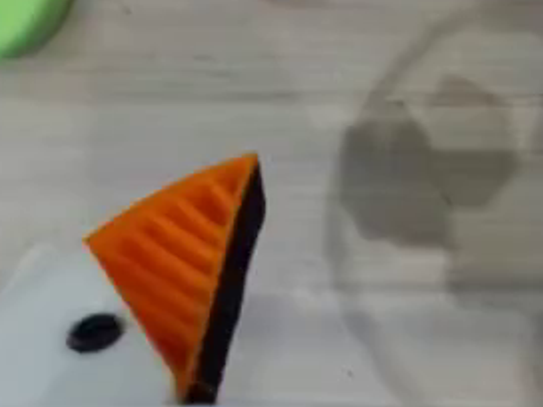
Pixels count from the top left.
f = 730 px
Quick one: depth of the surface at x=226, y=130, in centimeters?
36.1 centimeters

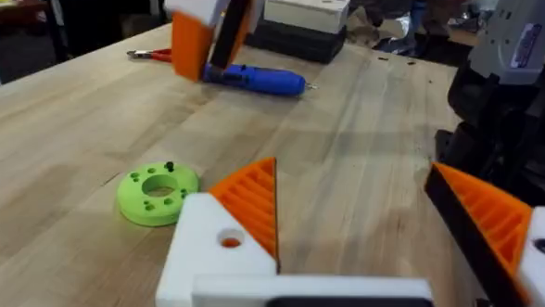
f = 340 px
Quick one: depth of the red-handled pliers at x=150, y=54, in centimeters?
71.3 centimeters

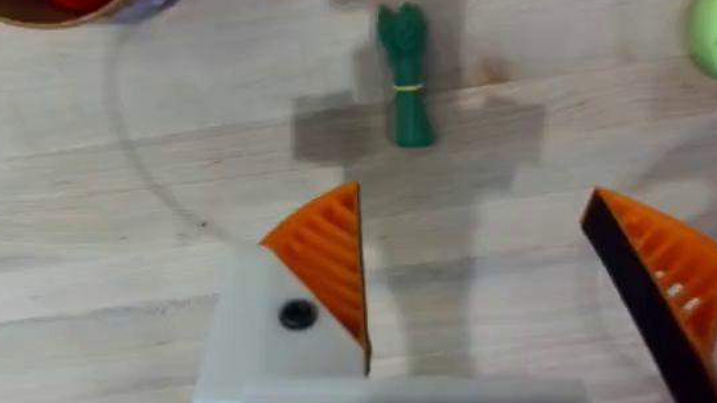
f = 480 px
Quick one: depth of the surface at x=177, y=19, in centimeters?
34.6 centimeters

